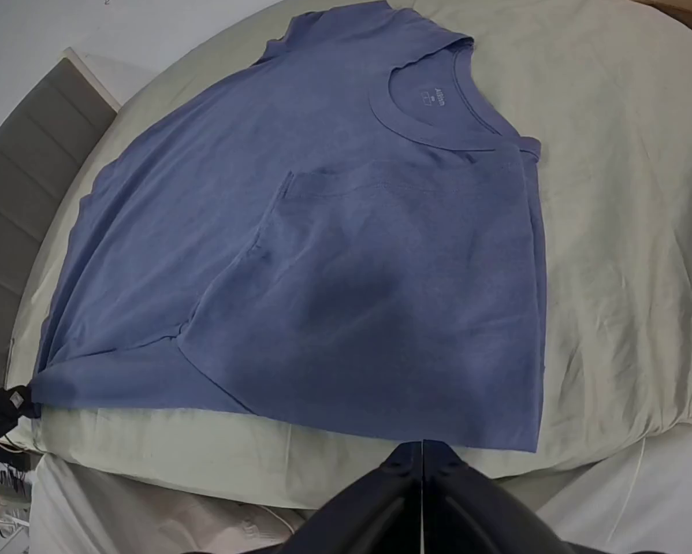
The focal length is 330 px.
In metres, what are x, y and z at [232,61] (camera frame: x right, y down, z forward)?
(-0.242, -0.418, 0.545)

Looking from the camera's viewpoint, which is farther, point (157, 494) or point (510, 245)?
point (157, 494)

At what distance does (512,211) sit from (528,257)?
0.033 meters

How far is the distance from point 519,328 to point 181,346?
0.688ft

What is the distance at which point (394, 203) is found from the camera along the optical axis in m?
0.203

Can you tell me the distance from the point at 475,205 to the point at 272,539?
62.9 cm

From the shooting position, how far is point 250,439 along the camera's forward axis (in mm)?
171

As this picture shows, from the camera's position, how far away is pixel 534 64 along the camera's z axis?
23.4cm

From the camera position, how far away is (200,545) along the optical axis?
1.191 feet

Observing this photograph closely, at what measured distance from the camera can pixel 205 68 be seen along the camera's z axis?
0.611 metres

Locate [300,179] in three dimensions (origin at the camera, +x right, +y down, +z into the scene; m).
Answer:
(-0.037, -0.076, 0.252)

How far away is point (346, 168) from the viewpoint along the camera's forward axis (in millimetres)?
240

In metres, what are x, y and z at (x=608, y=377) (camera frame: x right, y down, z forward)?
(0.121, 0.046, 0.113)

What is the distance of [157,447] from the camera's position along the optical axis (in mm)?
198

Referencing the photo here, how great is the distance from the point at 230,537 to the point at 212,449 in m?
0.410

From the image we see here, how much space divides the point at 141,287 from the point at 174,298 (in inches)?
2.58

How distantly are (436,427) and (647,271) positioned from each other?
142 mm

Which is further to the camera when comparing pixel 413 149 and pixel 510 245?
pixel 413 149

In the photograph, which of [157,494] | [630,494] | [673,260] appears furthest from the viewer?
[157,494]

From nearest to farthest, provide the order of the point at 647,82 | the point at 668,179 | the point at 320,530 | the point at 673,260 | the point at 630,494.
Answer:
the point at 320,530 → the point at 630,494 → the point at 673,260 → the point at 668,179 → the point at 647,82

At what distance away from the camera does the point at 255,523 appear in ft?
1.531

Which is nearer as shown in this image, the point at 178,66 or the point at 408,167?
the point at 408,167

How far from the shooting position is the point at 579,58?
0.223 metres
